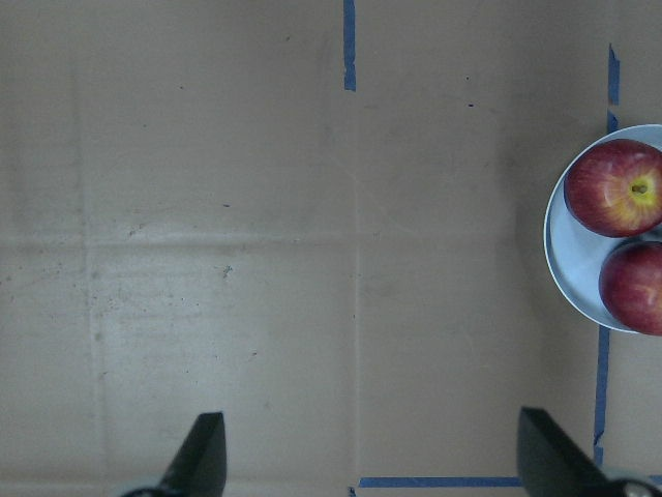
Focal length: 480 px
From where the picture was taken, the point at (409, 305) is about 44.5 cm away.
The actual distance between the point at (208, 308) and the point at (409, 305) is close to 18.7 cm.
Looking through the camera, the point at (383, 354) is about 45.0 cm away.
The 3D distance between the point at (399, 314) and the point at (148, 196) comes to 25.5 cm.
A straight line from the point at (383, 354) to the point at (218, 80) would be 29.1 cm long.
